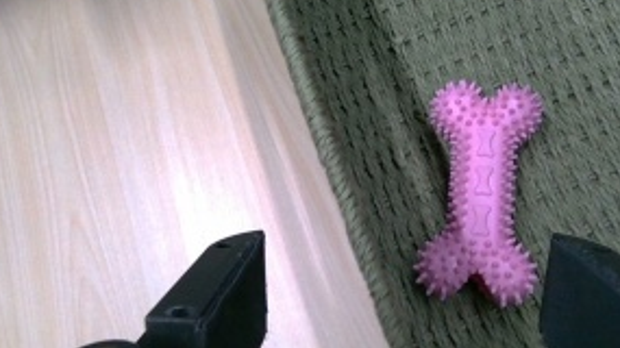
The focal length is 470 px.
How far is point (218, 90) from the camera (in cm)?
31.3
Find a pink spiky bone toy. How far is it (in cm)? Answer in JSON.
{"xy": [486, 125], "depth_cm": 24.6}
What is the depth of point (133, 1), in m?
0.346
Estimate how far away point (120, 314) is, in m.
0.282
